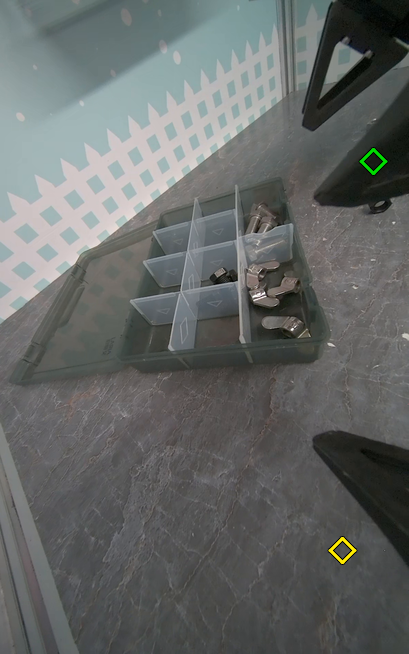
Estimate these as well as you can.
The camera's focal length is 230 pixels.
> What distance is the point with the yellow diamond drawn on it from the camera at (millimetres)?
Close to 151 millimeters.
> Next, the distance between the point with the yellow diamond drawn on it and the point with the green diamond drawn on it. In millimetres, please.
219 millimeters
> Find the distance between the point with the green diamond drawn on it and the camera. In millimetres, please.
It's roughly 65 millimeters from the lens.
